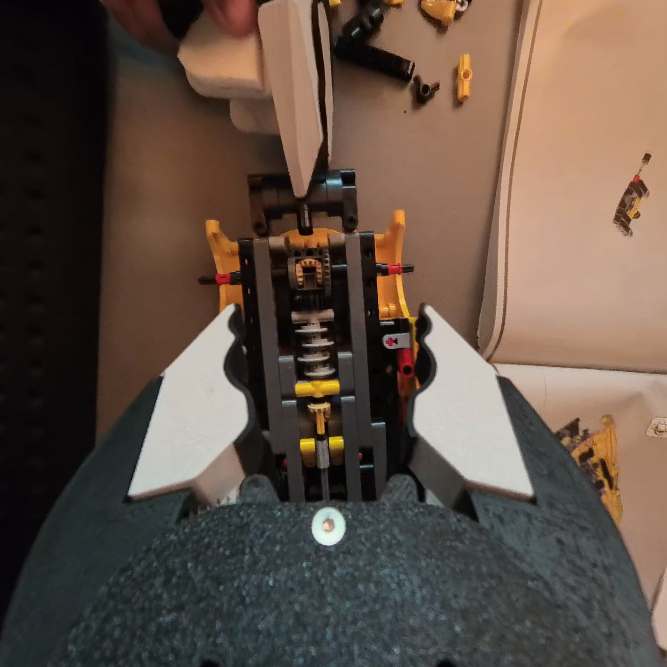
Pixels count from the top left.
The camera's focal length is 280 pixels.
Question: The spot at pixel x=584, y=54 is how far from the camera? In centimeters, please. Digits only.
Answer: 18.9

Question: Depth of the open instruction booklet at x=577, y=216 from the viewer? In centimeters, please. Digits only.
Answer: 20.1

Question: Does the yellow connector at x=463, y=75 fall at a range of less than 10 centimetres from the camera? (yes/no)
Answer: No.

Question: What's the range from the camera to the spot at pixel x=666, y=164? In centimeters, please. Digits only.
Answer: 20.0

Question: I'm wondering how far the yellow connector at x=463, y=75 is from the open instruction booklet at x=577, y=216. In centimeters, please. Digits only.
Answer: 12.6

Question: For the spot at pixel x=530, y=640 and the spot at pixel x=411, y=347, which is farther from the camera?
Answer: spot at pixel x=411, y=347

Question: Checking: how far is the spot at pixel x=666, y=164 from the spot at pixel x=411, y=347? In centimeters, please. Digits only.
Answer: 24.1

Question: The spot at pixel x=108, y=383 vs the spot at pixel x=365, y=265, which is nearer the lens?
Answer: spot at pixel x=365, y=265

